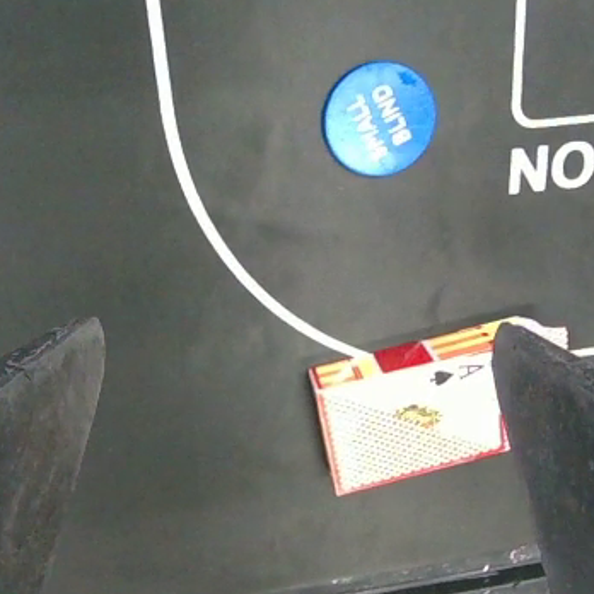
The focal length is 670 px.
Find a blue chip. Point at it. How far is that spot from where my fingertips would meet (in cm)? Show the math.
Where the fingertips would meet: at (296, 338), depth ≈ 14.9 cm
Blue chip: at (379, 110), depth ≈ 28.5 cm
Ahead = object depth − fingertip depth = 28.5 − 14.9 = 13.6 cm
Right of the fingertips ≈ 3.4 cm
Down from the fingertips ≈ -8.0 cm
Distance = √(ahead² + right² + down²) = √(13.6² + 3.4² + (-8.0)²) = 16.1 cm
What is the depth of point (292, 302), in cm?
31.7
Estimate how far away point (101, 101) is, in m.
0.269
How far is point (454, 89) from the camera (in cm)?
29.2
